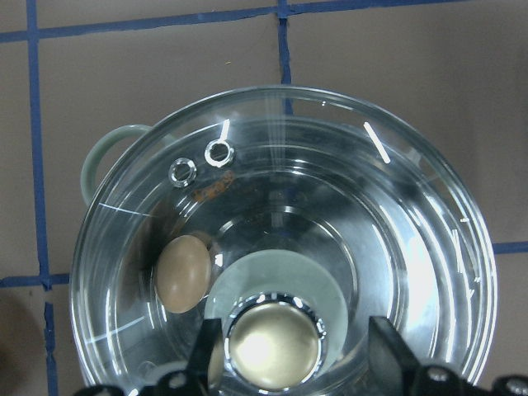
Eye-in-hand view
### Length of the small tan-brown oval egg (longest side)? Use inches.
2.2 inches.

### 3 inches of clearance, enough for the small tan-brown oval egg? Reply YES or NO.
YES

